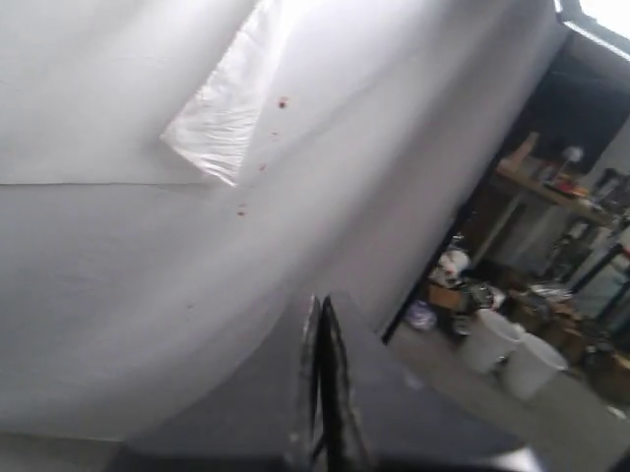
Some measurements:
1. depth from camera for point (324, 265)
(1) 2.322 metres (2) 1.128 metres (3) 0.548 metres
2
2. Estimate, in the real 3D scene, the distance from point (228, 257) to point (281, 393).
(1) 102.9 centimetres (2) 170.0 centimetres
1
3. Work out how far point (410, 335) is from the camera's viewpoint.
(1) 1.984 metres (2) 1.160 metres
1
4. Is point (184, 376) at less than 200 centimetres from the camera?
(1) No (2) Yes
2
